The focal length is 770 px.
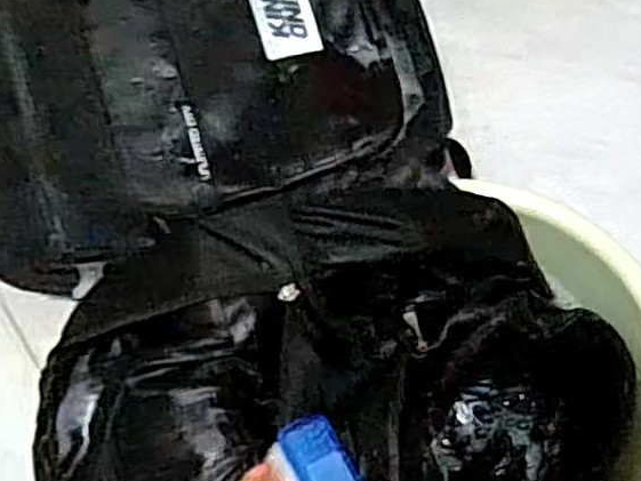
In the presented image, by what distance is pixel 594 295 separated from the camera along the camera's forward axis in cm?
62.1

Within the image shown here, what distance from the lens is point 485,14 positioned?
866 mm

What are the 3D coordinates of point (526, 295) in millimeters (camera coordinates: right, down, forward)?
(171, 46, 621)

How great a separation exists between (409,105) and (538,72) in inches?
6.97

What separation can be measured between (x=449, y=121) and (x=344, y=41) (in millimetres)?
133

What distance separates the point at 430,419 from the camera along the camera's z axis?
647mm

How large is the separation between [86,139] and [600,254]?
0.482m

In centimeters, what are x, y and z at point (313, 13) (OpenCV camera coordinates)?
(-0.1, -23.0, 80.5)

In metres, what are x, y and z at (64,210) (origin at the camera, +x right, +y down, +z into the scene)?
(-0.219, -0.027, 0.773)

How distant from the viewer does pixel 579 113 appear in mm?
796

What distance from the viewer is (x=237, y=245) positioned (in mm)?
591

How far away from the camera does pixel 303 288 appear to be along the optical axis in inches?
22.71

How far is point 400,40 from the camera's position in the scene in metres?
0.781

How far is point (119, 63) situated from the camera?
0.792 metres

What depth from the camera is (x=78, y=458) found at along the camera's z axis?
670 millimetres

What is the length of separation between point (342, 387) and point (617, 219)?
1.166ft
